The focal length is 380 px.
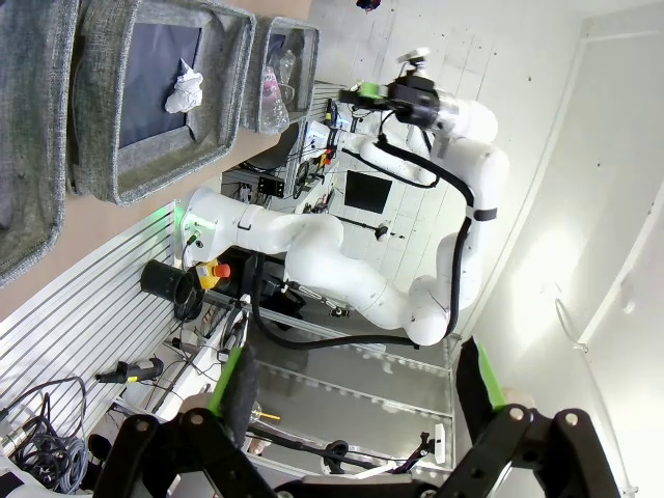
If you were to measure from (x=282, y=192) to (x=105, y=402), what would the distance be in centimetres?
147.5

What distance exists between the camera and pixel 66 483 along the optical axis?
1.626 feet

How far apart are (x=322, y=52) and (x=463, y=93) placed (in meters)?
1.33

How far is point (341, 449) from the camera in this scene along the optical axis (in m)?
1.53

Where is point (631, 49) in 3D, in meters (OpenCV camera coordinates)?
(2.052, -1.431, 1.726)

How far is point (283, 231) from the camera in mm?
896

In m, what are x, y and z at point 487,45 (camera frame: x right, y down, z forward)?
(1.329, -1.851, 2.776)

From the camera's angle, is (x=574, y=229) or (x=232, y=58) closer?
(x=232, y=58)

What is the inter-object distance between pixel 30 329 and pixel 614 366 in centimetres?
227.2

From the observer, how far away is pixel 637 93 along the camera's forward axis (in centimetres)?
169.4

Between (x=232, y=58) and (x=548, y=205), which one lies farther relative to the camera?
(x=548, y=205)

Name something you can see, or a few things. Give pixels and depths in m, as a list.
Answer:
- paper wad (187, 84): 0.445 m

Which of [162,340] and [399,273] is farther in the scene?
[399,273]

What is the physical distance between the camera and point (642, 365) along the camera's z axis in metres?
1.31

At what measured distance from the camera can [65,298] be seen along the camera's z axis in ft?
1.72

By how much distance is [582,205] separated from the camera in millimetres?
2315

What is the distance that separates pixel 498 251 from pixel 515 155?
1015 mm

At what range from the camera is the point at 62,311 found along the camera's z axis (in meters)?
0.52
